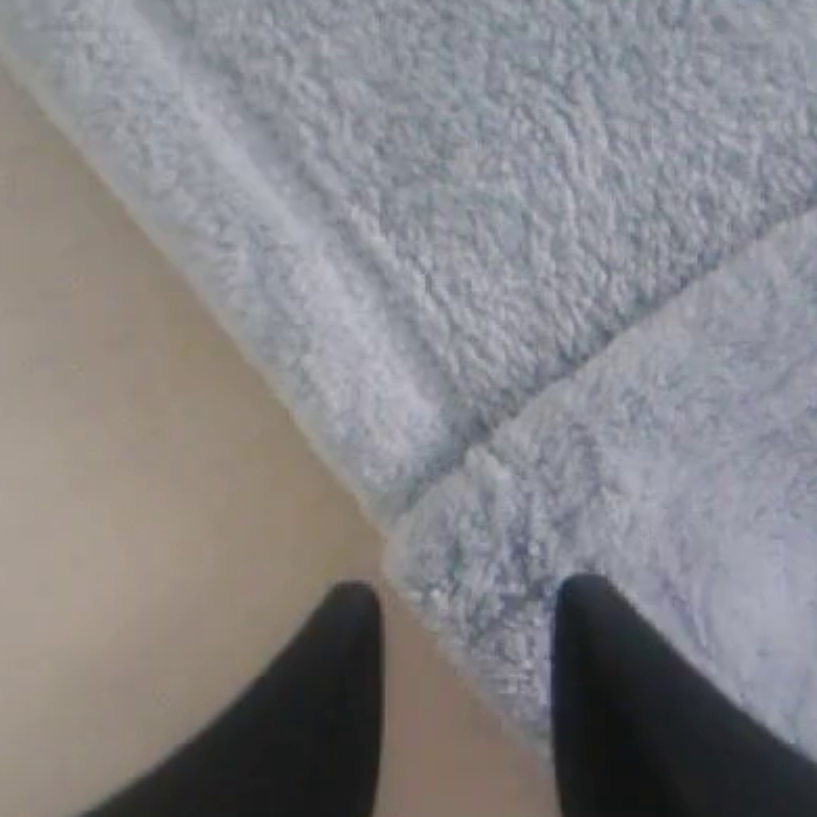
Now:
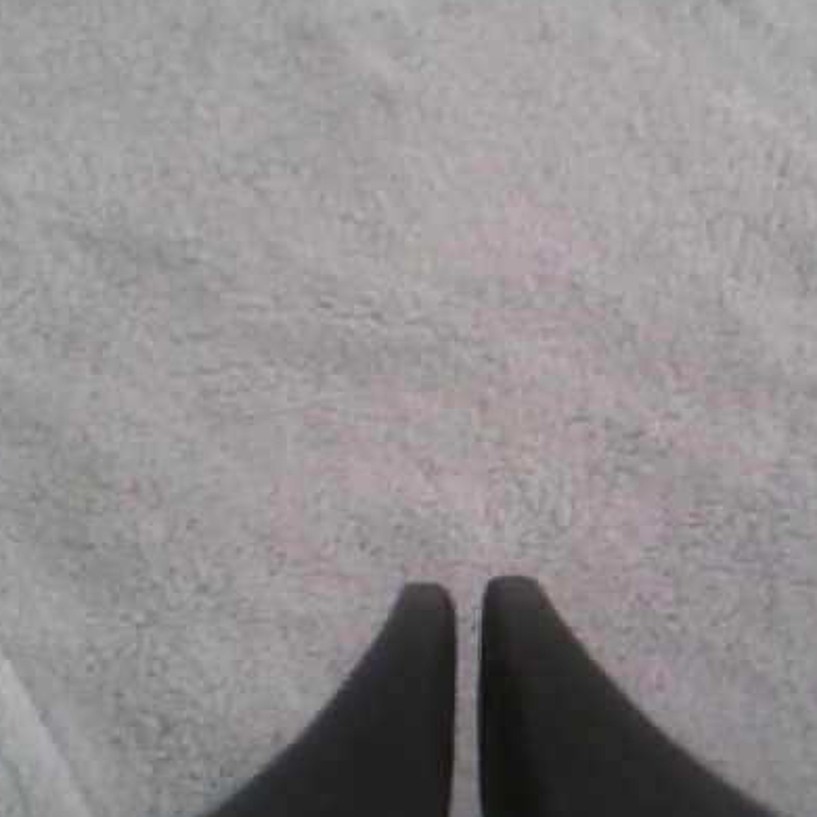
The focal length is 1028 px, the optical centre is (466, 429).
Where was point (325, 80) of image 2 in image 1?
out of view
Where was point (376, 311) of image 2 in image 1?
out of view
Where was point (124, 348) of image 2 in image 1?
out of view
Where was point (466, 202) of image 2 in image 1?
out of view
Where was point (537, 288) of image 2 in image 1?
out of view
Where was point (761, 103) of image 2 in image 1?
out of view
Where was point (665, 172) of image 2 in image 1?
out of view
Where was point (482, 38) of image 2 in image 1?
out of view
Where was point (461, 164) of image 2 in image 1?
out of view
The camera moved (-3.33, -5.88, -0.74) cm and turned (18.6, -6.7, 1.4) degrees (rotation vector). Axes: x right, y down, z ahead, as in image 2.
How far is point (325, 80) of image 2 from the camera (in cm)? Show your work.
Match in image 1: out of view, so can't triangulate
Depth by eye ≈ 15.9 cm
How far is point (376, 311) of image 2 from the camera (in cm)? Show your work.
Match in image 1: out of view, so can't triangulate
Depth by eye ≈ 15.8 cm
